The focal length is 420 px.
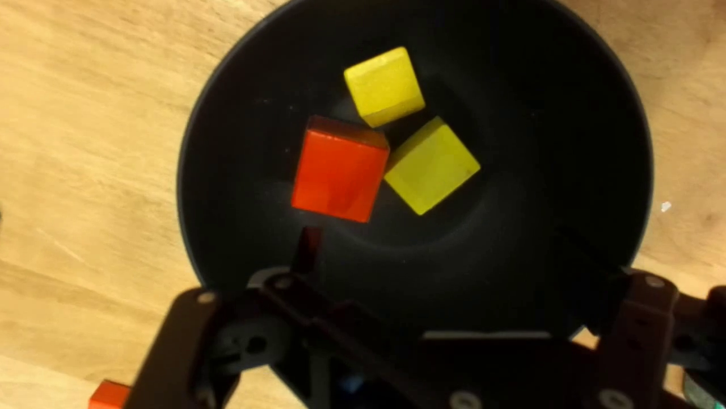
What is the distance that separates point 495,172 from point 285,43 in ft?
0.380

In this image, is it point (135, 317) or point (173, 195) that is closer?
point (173, 195)

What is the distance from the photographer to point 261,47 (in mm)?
137

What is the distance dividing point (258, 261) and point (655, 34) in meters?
0.203

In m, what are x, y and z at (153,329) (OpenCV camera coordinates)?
(-0.131, 0.076, 0.259)

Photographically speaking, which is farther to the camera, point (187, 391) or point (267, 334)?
point (267, 334)

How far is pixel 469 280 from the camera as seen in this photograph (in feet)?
0.684

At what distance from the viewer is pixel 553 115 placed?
17.0 centimetres

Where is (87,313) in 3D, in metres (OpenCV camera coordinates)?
(-0.169, 0.065, 0.254)

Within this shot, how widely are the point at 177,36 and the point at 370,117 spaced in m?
0.095

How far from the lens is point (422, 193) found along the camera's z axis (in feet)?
0.623

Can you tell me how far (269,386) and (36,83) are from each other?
0.216 metres

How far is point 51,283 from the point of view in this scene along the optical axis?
24.5 centimetres

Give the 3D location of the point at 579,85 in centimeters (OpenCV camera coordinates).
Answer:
(7.7, -4.4, 14.9)

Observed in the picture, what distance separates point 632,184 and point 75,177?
255 mm

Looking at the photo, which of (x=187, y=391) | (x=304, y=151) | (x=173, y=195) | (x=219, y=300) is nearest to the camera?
(x=187, y=391)

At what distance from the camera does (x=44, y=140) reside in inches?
8.22

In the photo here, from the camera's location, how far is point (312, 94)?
185 mm

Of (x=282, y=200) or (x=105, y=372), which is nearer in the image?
(x=282, y=200)

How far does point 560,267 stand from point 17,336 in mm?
315

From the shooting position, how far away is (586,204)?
0.170m

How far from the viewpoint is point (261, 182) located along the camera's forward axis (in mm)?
186

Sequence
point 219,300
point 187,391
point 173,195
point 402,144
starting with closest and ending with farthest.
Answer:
point 187,391 → point 219,300 → point 402,144 → point 173,195
